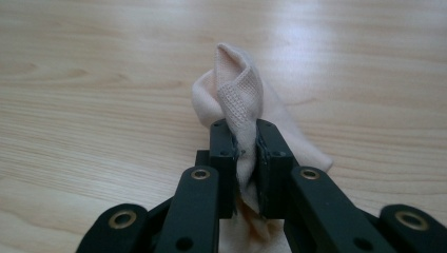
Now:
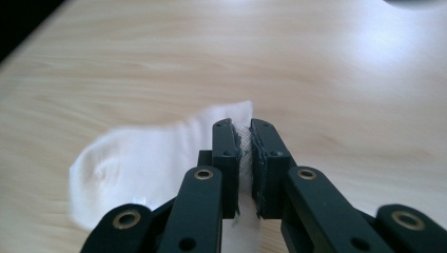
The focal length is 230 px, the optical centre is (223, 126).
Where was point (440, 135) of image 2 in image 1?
[191, 70]
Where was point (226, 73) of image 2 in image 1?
[57, 27]
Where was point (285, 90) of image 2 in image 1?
[101, 41]
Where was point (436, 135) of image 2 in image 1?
[190, 70]
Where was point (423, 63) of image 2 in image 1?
[203, 28]
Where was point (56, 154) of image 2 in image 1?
out of view
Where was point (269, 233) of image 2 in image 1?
[39, 141]
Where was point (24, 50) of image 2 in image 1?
out of view
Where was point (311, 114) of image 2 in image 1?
[113, 58]
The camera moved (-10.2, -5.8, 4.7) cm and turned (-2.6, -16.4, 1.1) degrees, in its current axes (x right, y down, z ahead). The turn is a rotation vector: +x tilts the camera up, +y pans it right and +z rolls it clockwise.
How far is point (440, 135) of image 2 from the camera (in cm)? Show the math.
Same point in image 1: (191, 70)
Lens distortion: small
Without the rotation = (191, 70) rotated by (2.6, 16.4, -1.1) degrees = (256, 59)
Parallax in x = 256 - 440 = -184 px
Pixels from centre = 256 - 223 = 33 px
Depth = (focal length * move right - pixels from centre * move ahead) / parallax = (230 * (-10.2) - 33 * 4.7) / (-184) = (-2346 - 155.1) / (-184) = -2501.1 / (-184) = 13.6 cm
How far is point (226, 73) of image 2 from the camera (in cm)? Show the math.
Same point in image 1: (57, 27)
Lens distortion: small
Without the rotation = (57, 27) rotated by (2.6, 16.4, -1.1) degrees = (138, 32)
Parallax in x = 138 - 226 = -88 px
Pixels from centre = 138 - 223 = -85 px
Depth = (focal length * move right - pixels from centre * move ahead) / parallax = (230 * (-10.2) - (-85) * 4.7) / (-88) = (-2346 - (-399.5)) / (-88) = -1946.5 / (-88) = 22.1 cm
